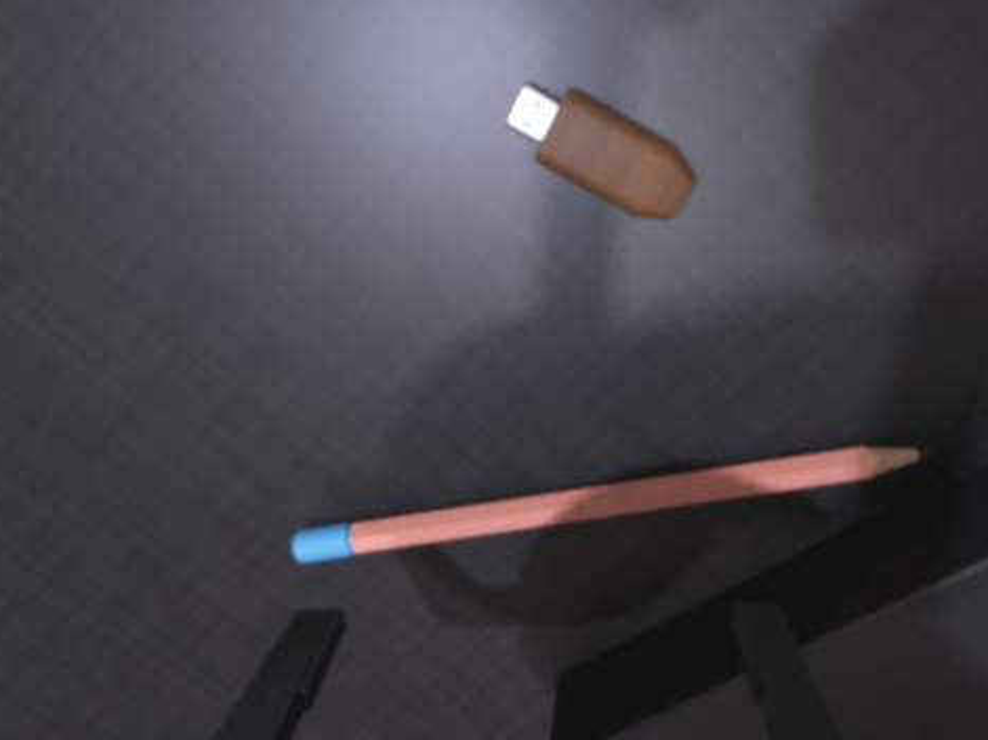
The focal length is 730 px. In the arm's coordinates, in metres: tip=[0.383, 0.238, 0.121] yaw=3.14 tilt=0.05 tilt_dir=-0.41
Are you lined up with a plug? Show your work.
Plug: pixel (602, 152)
Where the gripper would land: (554, 518)
Gap right in the image: about 0.011 m
Gap up in the image: about 0.079 m
Image right, in the arm's axes = (cos(yaw), sin(yaw)) = (cos(3.14), sin(3.14)) = (-1.000, 0.002)
Image up, in the arm's axes = (-sin(yaw), cos(yaw)) = (-0.002, -1.000)
Move = gap right * image right + gap up * image up = 0.011 * (-1.000, 0.002) + 0.079 * (-0.002, -1.000) = (-0.011, -0.079) m
New position = tip + move = (0.383, 0.238) + (-0.011, -0.079) = (0.372, 0.159) m
Distance to move = sqrt((-0.011)^2 + (-0.079)^2) = 0.080 m
Lined up (within 0.02 m)? 0.080 >= 0.02, so no
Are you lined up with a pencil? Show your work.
Pencil: pixel (600, 501)
Where the gripper would land: (554, 518)
Gap right in the image: about 0.010 m
Gap up in the image: about 0.009 m
Image right, in the arm's axes = (cos(yaw), sin(yaw)) = (cos(3.14), sin(3.14)) = (-1.000, 0.002)
Image up, in the arm's axes = (-sin(yaw), cos(yaw)) = (-0.002, -1.000)
Move = gap right * image right + gap up * image up = 0.010 * (-1.000, 0.002) + 0.009 * (-0.002, -1.000) = (-0.010, -0.009) m
New position = tip + move = (0.383, 0.238) + (-0.010, -0.009) = (0.373, 0.229) m
Distance to move = sqrt((-0.010)^2 + (-0.009)^2) = 0.013 m
Lined up (within 0.02 m)? 0.013 < 0.02, so yes
